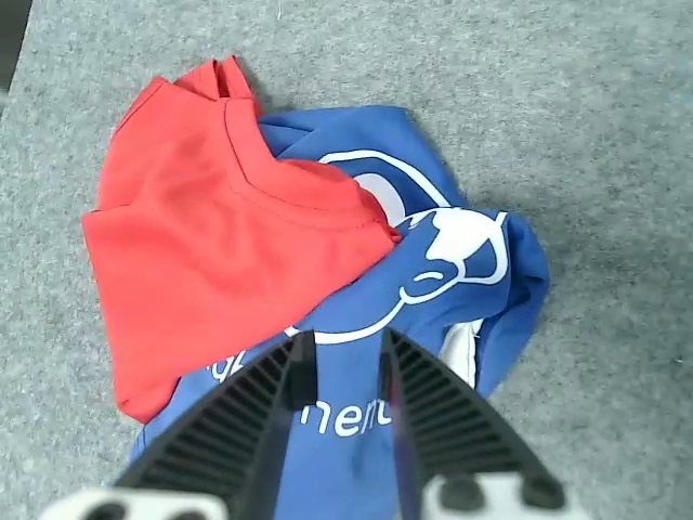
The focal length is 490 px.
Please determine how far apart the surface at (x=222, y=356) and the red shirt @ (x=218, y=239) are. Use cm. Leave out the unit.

5.3

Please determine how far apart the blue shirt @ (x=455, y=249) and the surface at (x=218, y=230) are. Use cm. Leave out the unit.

10.5

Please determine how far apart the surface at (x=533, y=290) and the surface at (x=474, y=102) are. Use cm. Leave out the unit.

12.6

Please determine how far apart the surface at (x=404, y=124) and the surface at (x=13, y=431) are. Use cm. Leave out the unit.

31.9

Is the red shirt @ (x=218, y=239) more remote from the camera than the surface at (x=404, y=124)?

No.

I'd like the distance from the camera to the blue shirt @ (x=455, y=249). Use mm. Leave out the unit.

194

